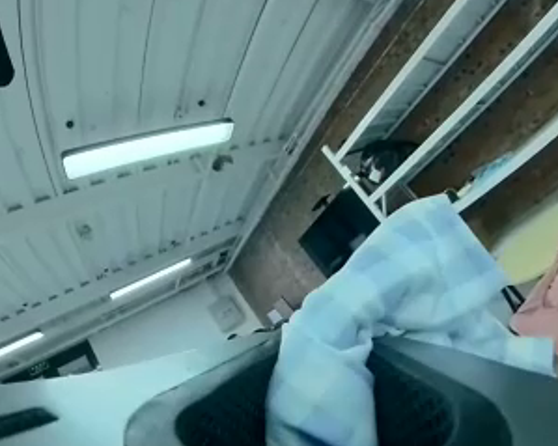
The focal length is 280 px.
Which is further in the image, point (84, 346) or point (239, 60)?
point (84, 346)

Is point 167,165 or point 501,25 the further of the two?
point 167,165

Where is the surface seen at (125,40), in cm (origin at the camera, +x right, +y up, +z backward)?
(-98.5, 109.5, -147.2)

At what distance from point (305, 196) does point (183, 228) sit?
192.2 cm

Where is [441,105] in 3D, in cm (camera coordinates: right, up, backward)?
(132.5, 97.1, -196.2)

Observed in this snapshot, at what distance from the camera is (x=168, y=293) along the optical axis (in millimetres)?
5537

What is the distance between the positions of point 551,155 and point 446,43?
1131mm

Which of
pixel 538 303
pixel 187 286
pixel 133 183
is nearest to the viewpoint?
pixel 538 303

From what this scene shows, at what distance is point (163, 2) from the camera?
1.382 meters

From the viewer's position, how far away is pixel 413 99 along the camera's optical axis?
2033 mm

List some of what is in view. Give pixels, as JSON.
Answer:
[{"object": "cloth", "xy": [372, 286]}]

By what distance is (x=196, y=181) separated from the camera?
11.152ft

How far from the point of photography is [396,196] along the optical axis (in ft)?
8.489

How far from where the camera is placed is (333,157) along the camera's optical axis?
2.213 m

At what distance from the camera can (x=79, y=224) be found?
2701 mm

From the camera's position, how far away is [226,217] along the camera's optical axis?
4.761m

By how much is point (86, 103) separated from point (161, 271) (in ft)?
9.260

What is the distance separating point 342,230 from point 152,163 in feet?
6.498
